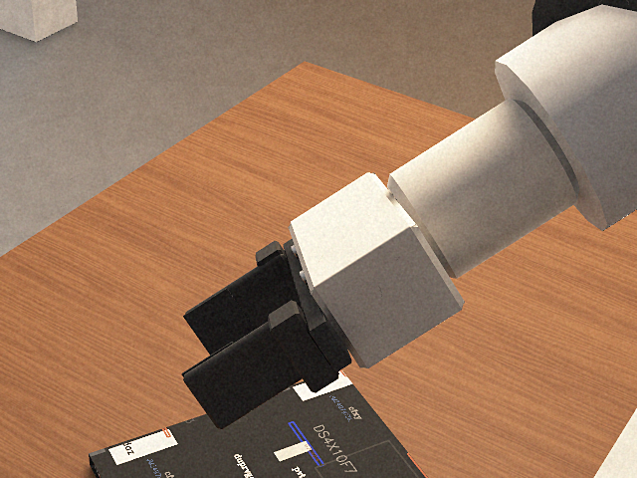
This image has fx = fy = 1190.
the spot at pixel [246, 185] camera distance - 112.3 cm.
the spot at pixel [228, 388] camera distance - 37.1 cm.
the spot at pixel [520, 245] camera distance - 105.7 cm.
